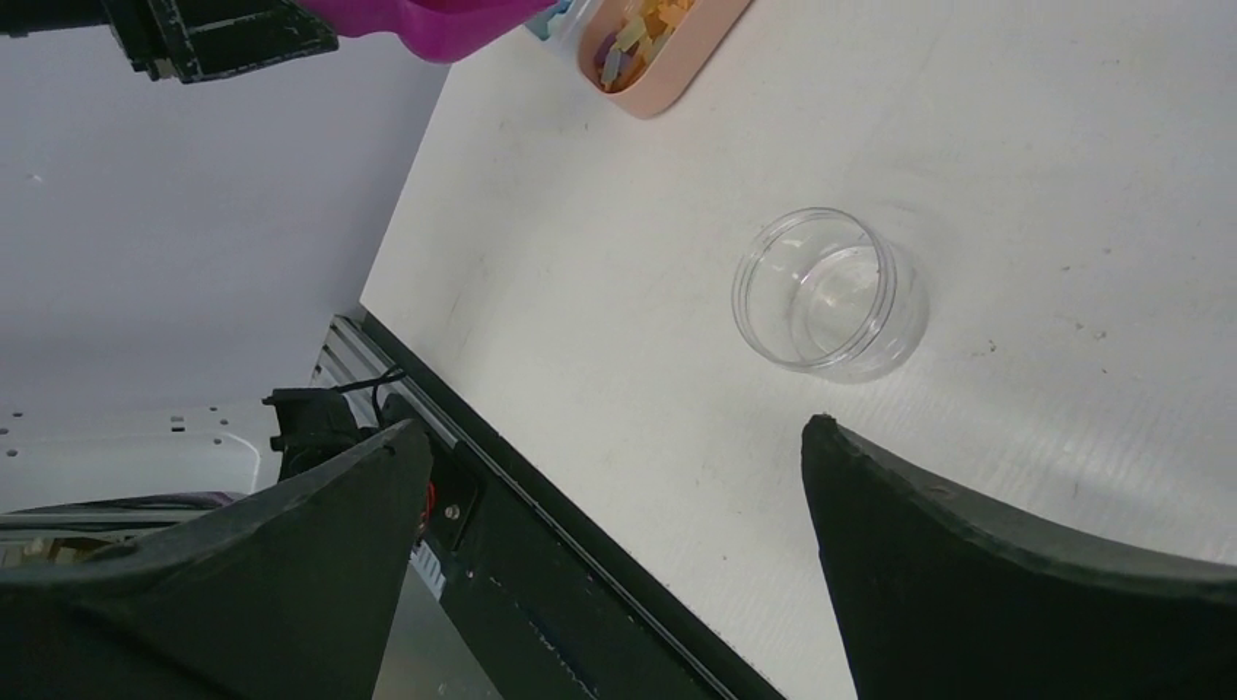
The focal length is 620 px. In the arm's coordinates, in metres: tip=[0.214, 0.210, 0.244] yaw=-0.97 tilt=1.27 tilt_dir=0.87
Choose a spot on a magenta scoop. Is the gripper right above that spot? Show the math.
Magenta scoop: pixel (444, 28)
Where the gripper would land: (904, 477)
Error right in the picture: about -0.183 m
Error up in the picture: about 0.272 m
Picture right, in the arm's axes = (cos(yaw), sin(yaw)) = (cos(-0.97), sin(-0.97)) = (0.565, -0.825)
Picture up, in the arm's axes = (-sin(yaw), cos(yaw)) = (0.825, 0.565)
Move = error right * picture right + error up * picture up = -0.183 * (0.565, -0.825) + 0.272 * (0.825, 0.565) = (0.121, 0.305) m
Target = tip + move = (0.214, 0.210) + (0.121, 0.305) = (0.335, 0.515) m
Distance to move = sqrt(0.121^2 + 0.305^2) = 0.328 m
Lined up (within 0.02 m)? 0.328 >= 0.02, so no
